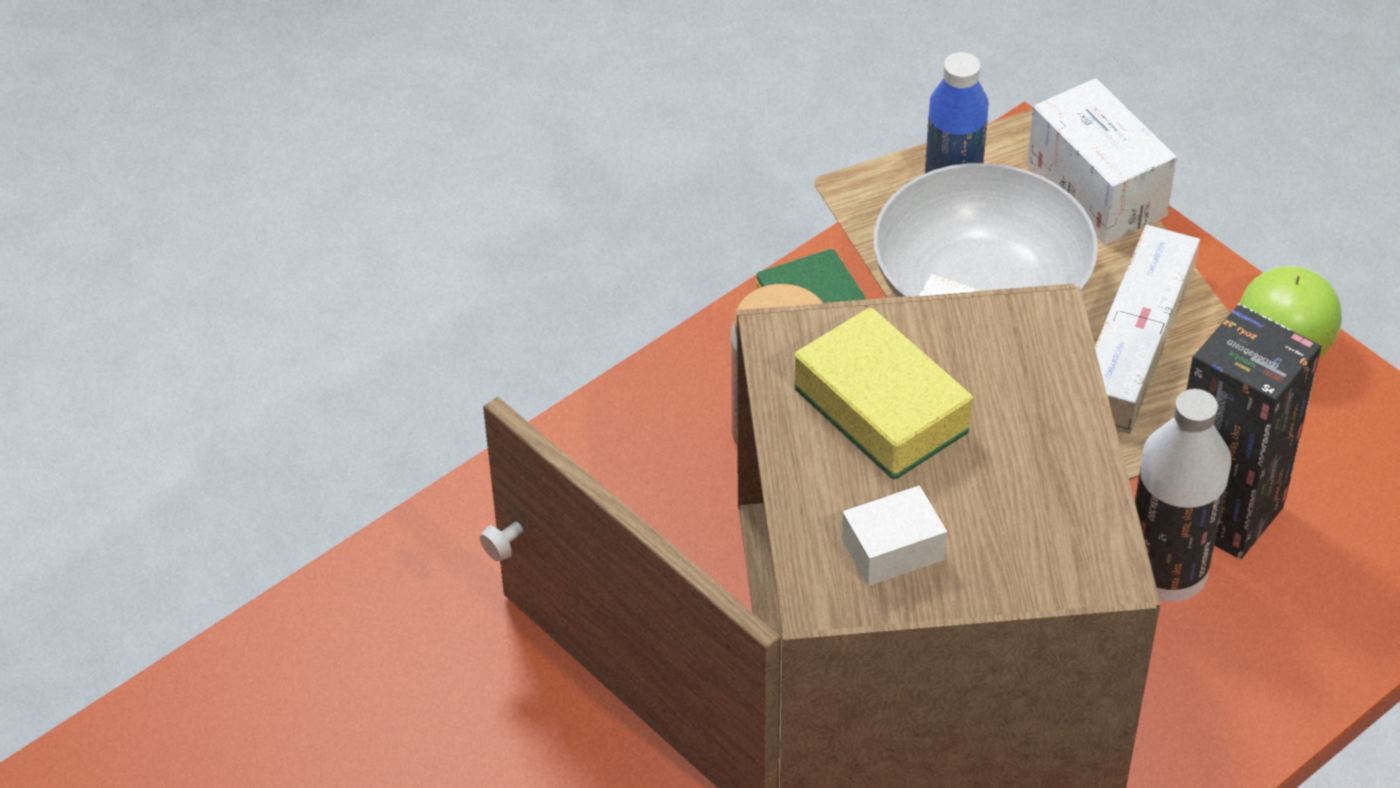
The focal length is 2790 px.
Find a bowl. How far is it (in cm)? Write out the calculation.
Location: (983, 231)
Opposite edges: (874, 231), (1092, 225)
Size in the image = √((1092 − 874)² + (231 − 225)²) = 218 px
Physical size ≈ 18.4 cm
Depth = focal length × physical size / size in the image = 2790 × 18.4 / 218 = 235.5 cm
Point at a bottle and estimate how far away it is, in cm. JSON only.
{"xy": [1183, 495], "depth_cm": 205.3}
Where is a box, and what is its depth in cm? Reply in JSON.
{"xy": [1255, 416], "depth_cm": 205.6}
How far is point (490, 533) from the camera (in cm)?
204.0
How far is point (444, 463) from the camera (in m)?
3.47
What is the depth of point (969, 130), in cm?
236.8
